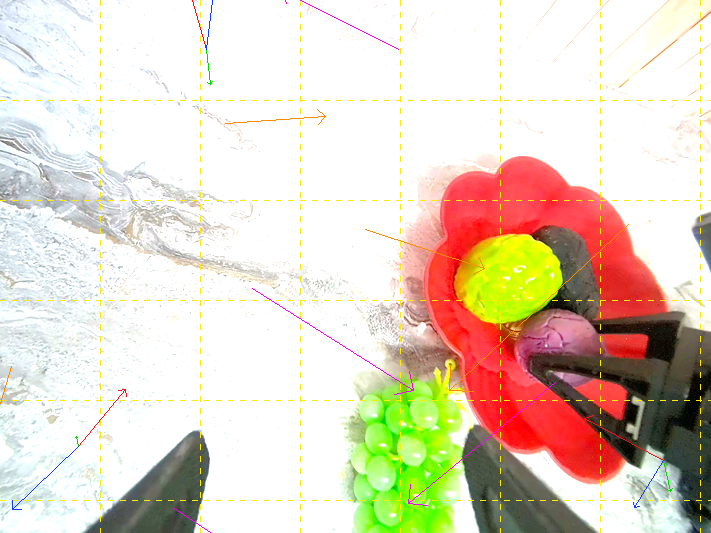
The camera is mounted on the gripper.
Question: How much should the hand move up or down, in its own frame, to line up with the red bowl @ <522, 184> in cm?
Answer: Up 3.0 centimeters.

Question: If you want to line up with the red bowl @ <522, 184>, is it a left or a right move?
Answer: Right.

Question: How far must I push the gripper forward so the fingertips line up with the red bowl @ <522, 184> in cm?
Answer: Approx. 23.4 centimeters.

